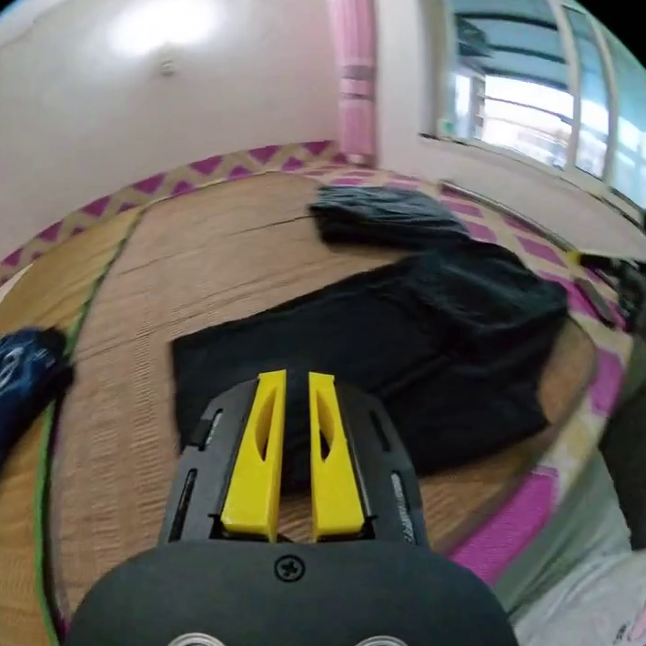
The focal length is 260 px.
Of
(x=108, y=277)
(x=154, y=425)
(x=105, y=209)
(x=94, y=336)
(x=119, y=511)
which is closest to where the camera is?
(x=119, y=511)

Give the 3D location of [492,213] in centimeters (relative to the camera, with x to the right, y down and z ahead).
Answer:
(84.1, -57.7, 108.4)

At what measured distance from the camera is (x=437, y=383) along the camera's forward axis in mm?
310

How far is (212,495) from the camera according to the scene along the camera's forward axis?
0.185ft

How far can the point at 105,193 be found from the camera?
54.39 inches

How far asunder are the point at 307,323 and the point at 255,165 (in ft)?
6.61

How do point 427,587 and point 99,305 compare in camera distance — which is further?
point 99,305

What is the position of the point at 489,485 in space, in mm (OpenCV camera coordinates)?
(200, 175, 220)

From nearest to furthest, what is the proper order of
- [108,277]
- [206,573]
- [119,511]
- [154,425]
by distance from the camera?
[206,573], [119,511], [154,425], [108,277]

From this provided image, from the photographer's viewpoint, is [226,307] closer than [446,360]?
No

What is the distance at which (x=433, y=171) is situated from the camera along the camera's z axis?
1.46 metres

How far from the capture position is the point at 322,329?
387 millimetres

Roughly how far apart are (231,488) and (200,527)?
0.01 m

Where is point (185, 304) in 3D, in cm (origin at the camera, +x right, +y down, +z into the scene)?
(-27.5, -4.6, 47.1)

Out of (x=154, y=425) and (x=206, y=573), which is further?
(x=154, y=425)

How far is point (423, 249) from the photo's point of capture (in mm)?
593

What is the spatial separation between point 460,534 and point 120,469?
40.8 centimetres

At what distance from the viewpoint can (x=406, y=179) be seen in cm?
154.7

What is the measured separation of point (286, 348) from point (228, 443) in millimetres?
285

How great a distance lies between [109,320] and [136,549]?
0.49 metres

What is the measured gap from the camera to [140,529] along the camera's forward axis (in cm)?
16.7

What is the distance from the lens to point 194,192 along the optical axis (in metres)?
1.55

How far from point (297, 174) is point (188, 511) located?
1.94m
